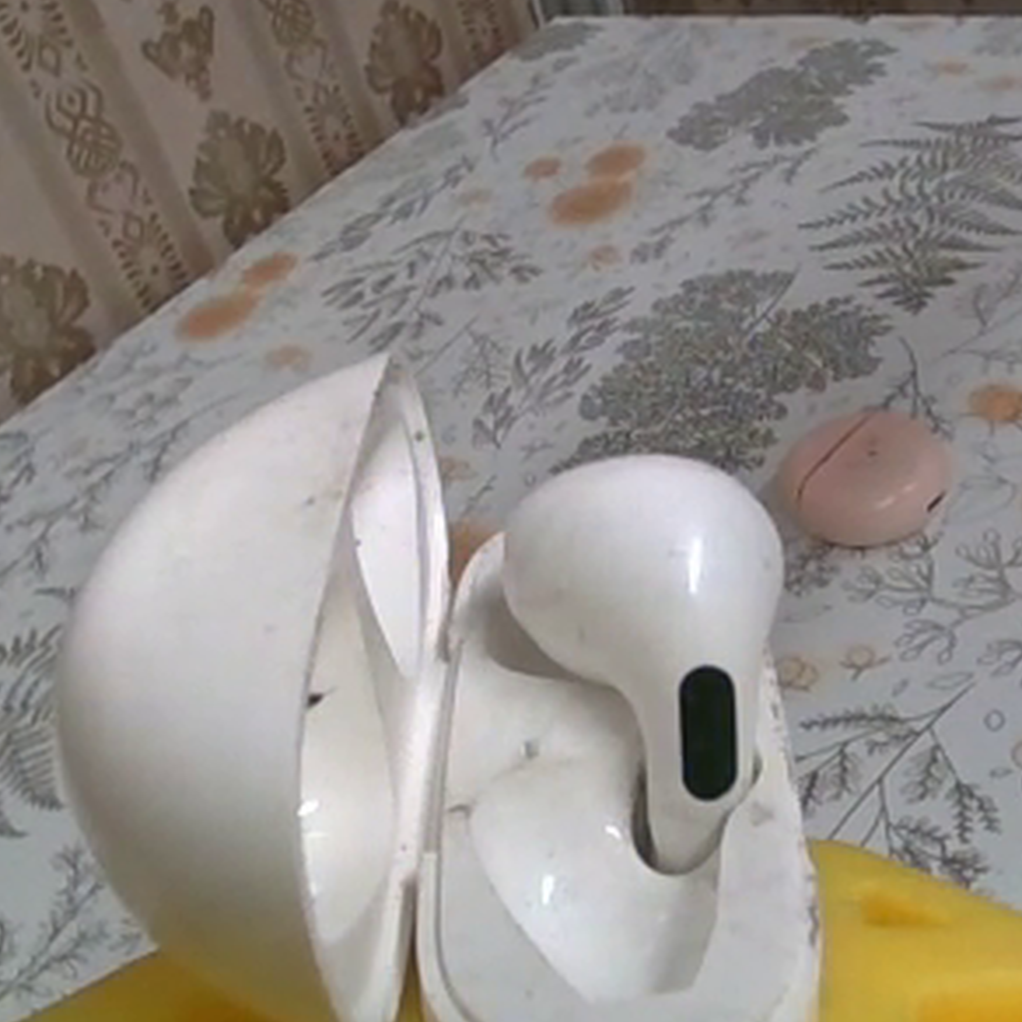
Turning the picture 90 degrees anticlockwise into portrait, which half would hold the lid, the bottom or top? bottom
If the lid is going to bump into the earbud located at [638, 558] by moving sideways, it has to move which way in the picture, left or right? right
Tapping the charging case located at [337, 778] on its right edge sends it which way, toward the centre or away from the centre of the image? away from the centre
